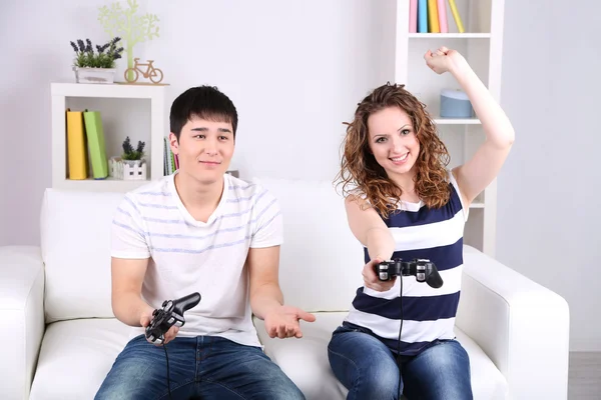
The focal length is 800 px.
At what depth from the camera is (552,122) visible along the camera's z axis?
3.55 m

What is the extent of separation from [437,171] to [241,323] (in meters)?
0.64

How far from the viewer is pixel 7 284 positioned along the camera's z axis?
213 centimetres

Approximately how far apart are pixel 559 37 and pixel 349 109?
974mm

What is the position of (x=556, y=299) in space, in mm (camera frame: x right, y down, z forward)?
(683, 266, 2127)

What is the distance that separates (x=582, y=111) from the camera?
3.54 metres

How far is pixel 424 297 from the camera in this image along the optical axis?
1.96 m

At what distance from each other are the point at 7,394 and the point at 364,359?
904 millimetres

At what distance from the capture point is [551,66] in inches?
139

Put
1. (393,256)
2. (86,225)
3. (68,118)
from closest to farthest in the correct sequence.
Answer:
(393,256)
(86,225)
(68,118)

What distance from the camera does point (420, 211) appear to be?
6.59 ft

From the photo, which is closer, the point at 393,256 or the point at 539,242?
the point at 393,256

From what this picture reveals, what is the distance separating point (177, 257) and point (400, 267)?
2.29ft

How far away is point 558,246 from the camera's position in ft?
12.0

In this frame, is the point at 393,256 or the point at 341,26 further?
the point at 341,26

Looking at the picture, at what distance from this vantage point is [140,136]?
3479 mm

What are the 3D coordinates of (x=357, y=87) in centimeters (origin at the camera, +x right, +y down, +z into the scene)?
(25, -51, 359)

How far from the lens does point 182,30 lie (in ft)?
11.4

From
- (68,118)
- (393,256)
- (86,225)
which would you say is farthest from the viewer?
(68,118)

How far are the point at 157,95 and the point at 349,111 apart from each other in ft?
2.92

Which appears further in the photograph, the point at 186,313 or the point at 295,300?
the point at 295,300

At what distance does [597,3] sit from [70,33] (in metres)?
2.29

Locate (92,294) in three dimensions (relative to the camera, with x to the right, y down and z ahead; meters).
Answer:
(-0.62, 0.28, 2.37)
